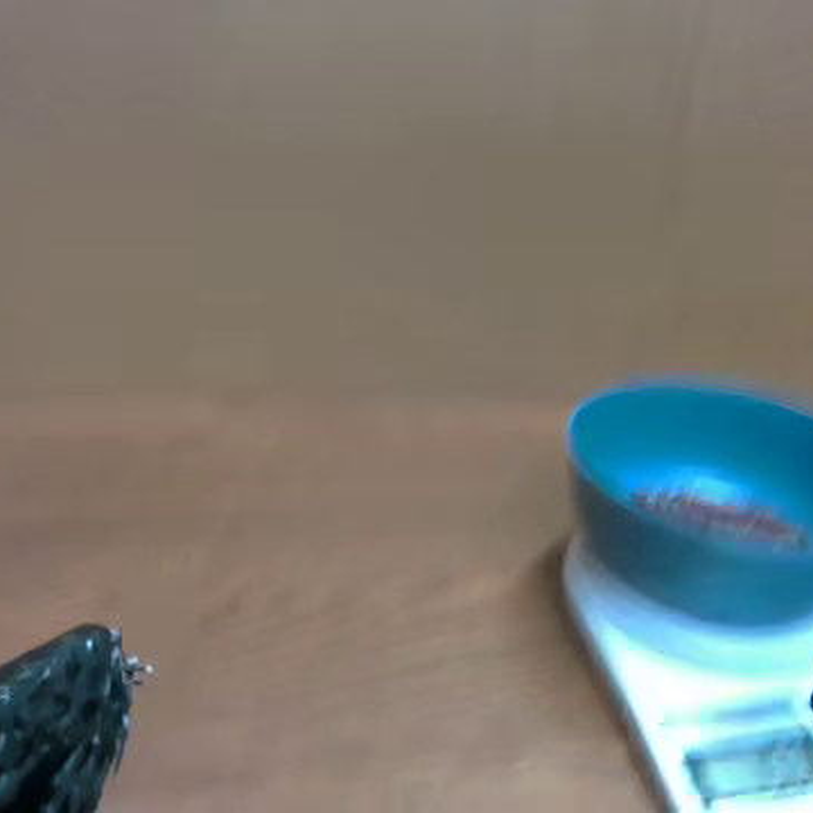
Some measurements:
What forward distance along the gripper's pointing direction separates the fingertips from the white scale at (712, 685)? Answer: 172 mm along the approach axis.
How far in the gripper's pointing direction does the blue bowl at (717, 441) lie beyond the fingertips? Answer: About 321 mm.
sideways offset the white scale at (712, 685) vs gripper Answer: Something like 103 mm right.
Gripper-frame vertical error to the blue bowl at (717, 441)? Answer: The gripper's vertical error to the blue bowl at (717, 441), expressed in its own frame, is 141 mm down.
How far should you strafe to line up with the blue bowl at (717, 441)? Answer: 140 mm right to line up with the blue bowl at (717, 441).
